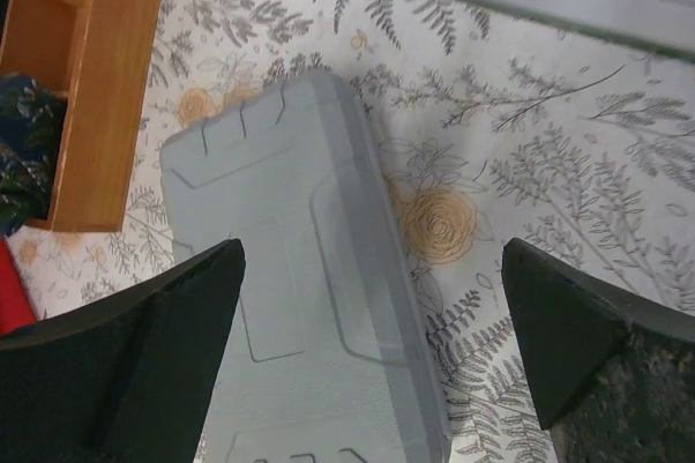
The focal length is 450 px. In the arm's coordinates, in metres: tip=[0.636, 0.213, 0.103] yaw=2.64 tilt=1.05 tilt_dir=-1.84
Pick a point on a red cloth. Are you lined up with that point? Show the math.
Red cloth: at (16, 313)
Spot straight below the gripper: (439, 249)
Error right in the picture ≈ -0.328 m
Error up in the picture ≈ -0.048 m
Picture right, in the arm's axes = (cos(yaw), sin(yaw)) = (cos(2.64), sin(2.64)) = (-0.877, 0.481)
Picture up, in the arm's axes = (-sin(yaw), cos(yaw)) = (-0.481, -0.877)
Move = error right · picture right + error up · picture up = -0.328 · (-0.877, 0.481) + (-0.048) · (-0.481, -0.877) = (0.311, -0.116) m
Target = tip + move = (0.636, 0.213) + (0.311, -0.116) = (0.947, 0.097) m
Length of the move = √(0.311² + (-0.116)²) = 0.332 m
Lined up (within 0.02 m)? 0.332 ≥ 0.02, so no
